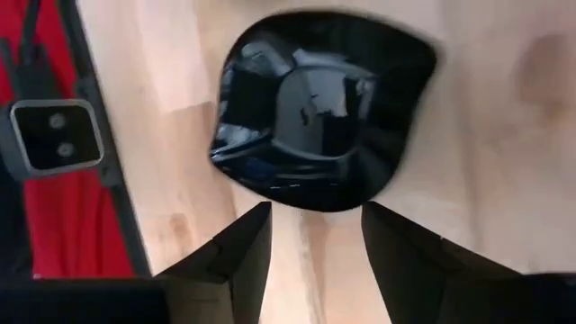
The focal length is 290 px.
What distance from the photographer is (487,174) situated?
0.406ft

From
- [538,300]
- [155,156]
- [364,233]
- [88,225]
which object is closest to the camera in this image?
[538,300]

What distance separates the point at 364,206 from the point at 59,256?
1.747ft

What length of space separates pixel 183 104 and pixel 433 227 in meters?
0.156

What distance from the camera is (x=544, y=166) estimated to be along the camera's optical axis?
0.115m

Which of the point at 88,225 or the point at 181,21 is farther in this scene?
the point at 88,225

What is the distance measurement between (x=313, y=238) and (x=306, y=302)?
1.73 inches

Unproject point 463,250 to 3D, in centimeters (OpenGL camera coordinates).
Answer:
(3.9, -2.0, -6.7)

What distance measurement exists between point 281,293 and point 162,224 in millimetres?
99

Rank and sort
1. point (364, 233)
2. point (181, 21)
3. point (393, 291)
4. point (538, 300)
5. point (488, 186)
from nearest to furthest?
point (538, 300) < point (393, 291) < point (364, 233) < point (488, 186) < point (181, 21)

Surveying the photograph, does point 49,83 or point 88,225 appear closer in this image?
point 49,83

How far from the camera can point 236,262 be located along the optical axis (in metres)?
0.063

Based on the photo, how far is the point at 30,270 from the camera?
1.461ft

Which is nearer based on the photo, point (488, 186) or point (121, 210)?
point (488, 186)

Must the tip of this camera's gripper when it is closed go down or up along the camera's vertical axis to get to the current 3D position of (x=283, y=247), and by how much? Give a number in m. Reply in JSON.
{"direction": "down", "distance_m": 0.032}

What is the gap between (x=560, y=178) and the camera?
0.114m

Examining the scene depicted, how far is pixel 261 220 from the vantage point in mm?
87

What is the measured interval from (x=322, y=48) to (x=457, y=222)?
9.8 centimetres

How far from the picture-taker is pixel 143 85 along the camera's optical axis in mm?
190

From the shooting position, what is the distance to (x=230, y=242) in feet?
0.237

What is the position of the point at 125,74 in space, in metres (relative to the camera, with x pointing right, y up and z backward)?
(-0.113, 0.060, -0.194)

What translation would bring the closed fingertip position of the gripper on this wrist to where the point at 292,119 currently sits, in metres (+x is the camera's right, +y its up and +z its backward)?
(-0.011, 0.038, -0.018)

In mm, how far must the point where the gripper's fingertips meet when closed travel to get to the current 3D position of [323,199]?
25

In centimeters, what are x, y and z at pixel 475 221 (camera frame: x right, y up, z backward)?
(8.2, -2.6, -13.0)

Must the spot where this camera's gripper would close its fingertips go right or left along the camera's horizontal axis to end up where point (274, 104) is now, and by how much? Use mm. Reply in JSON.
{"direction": "left", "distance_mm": 19}

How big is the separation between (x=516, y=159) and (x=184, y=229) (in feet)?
0.632

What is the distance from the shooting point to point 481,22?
0.114 m
